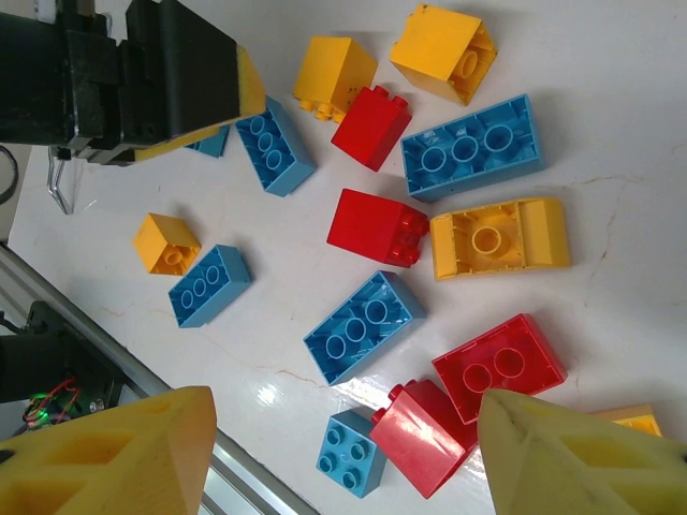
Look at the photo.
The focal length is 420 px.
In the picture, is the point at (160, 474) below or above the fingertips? below
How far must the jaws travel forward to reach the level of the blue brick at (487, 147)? approximately 0.130 metres
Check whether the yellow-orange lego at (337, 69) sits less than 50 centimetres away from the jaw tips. yes
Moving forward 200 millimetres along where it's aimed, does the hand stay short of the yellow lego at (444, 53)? no
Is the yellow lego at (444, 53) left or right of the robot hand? right
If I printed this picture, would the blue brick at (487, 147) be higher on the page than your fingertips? yes
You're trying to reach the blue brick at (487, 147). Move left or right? right
